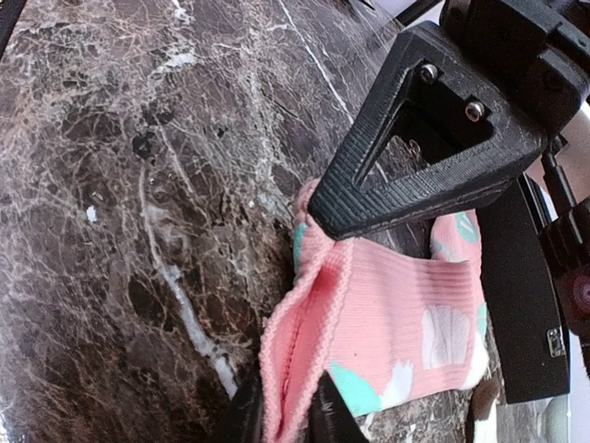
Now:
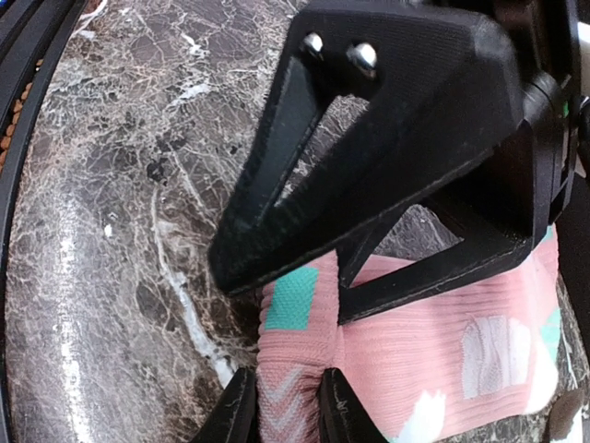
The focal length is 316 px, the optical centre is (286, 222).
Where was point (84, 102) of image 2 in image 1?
[58, 51]
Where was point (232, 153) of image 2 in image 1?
[219, 136]
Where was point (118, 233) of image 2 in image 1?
[103, 218]
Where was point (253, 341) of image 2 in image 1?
[247, 336]
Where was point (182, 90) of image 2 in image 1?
[167, 57]
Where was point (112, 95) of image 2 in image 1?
[91, 48]
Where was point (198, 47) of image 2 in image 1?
[183, 11]
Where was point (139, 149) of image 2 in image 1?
[123, 118]
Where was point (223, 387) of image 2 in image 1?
[224, 386]
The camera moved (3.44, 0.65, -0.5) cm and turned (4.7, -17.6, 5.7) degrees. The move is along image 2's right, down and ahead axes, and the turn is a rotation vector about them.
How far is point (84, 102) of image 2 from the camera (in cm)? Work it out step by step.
Same point in image 1: (58, 51)
Lens distortion: too large to triangulate
Depth by eye ≈ 12.6 cm
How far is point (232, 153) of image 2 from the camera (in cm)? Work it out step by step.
Same point in image 1: (219, 136)
Lens distortion: small
With the camera's turn undone = (219, 136) rotated by (-4.7, 17.6, -5.7) degrees = (311, 167)
Disparity in x = 311 − 232 = 79 px
Pixels from centre = 311 − 286 = 25 px
Depth = (focal length × move right − pixels from centre × move ahead) / disparity = (316 × 3.44 − 25 × (-0.5)) / 79 = (1087.04 − (-12.5)) / 79 = 1099.54 / 79 = 13.9 cm
